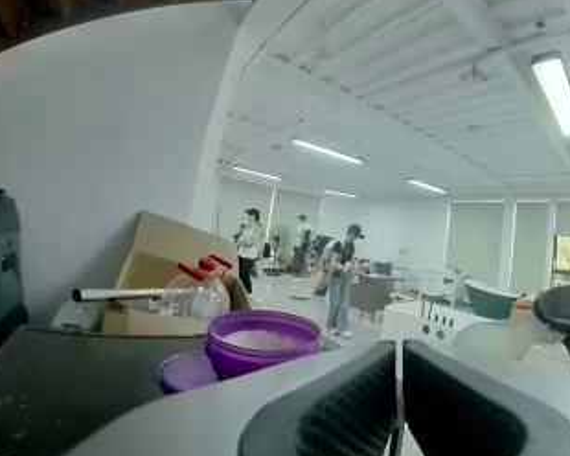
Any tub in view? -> yes
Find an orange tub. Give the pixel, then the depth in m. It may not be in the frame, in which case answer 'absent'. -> absent
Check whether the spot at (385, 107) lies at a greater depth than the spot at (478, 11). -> yes
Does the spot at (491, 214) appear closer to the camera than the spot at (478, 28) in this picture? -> no
